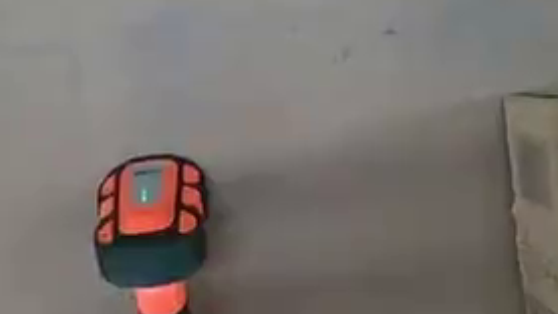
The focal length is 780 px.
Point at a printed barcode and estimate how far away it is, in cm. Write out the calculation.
Pixel: (532, 153)
Edges: (530, 137), (535, 203)
Span in the image = sqrt((535 - 530)**2 + (203 - 137)**2) = 66 px
Real span ~ 4.2 cm
Distance = focal length * real span / span in the image = 780 * 4.2 / 66 = 49.6 cm
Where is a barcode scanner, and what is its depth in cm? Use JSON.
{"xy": [152, 204], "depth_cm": 48.1}
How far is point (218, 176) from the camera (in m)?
0.543
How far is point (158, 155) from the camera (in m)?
0.541
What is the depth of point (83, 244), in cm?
56.0
